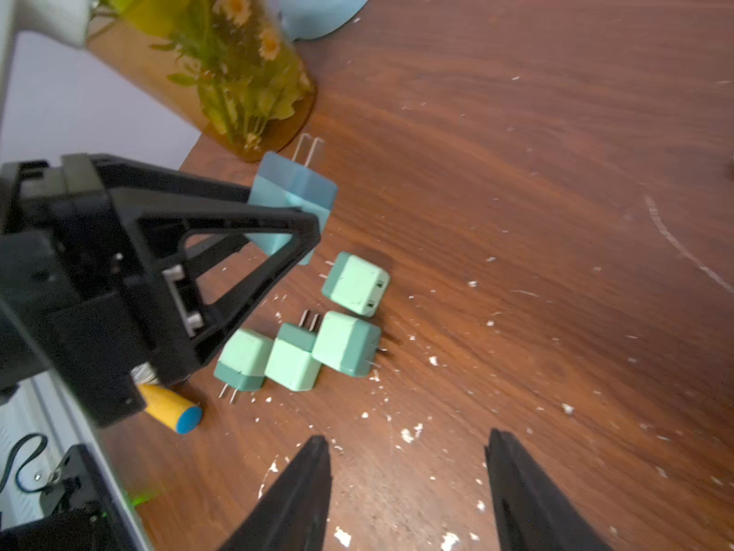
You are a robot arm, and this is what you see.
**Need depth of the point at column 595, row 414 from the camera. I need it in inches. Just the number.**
7.5

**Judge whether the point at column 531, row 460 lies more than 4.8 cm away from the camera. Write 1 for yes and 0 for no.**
1

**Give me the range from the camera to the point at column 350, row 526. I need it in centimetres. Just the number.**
23.9

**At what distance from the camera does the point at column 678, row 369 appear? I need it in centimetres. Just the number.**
17.8

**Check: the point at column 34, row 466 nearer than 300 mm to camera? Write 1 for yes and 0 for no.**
0

